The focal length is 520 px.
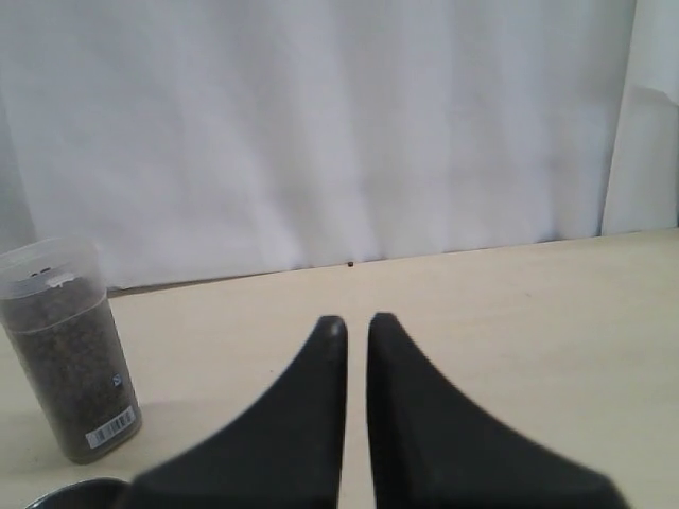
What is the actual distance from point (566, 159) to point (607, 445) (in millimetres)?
417

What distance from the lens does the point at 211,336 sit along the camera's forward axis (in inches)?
23.35

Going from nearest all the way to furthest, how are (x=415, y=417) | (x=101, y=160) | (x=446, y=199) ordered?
(x=415, y=417)
(x=101, y=160)
(x=446, y=199)

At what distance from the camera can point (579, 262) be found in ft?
2.17

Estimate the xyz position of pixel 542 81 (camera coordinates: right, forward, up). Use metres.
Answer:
(0.254, 0.656, 0.190)

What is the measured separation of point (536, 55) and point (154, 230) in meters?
0.53

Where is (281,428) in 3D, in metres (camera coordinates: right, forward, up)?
(-0.007, 0.069, -0.026)

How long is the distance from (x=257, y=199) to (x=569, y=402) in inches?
17.07

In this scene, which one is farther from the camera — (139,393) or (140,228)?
(140,228)

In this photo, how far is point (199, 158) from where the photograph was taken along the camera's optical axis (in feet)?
2.18

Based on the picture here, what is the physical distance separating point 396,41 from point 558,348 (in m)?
0.39

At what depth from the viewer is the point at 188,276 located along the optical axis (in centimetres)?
72.7

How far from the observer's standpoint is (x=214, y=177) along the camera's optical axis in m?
0.68

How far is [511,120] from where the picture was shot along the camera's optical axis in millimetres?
673

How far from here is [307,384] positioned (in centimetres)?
8.4

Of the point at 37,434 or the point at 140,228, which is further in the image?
the point at 140,228

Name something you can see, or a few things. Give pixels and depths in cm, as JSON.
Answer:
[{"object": "container", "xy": [73, 351], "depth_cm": 39.6}]

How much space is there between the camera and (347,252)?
0.73 meters
